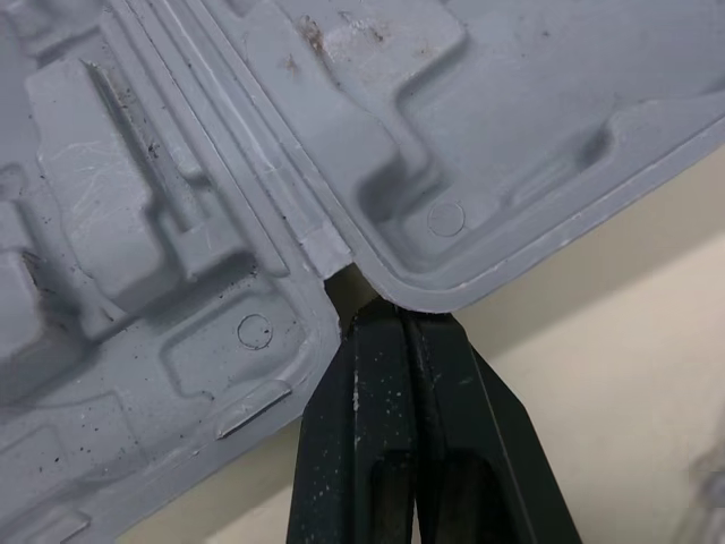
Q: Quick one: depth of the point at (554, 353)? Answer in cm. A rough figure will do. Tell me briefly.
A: Looks like 10 centimetres.
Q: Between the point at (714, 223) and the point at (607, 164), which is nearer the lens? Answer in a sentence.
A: The nearer one is the point at (607, 164).
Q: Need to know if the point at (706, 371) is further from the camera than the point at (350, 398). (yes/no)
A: yes
